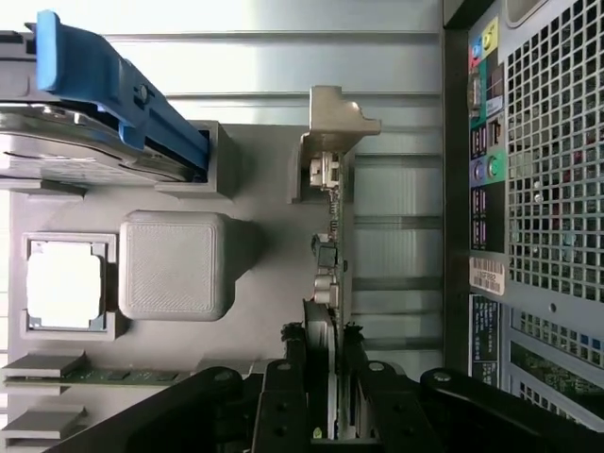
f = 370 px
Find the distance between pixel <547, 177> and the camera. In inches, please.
~6.1 inches.

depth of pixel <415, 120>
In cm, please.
~23.9 centimeters.

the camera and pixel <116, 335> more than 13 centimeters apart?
Yes.

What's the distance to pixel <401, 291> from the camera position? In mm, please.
~241 millimeters.

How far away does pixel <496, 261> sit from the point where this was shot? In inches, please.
~7.6 inches.

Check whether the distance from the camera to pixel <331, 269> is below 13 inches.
Yes.

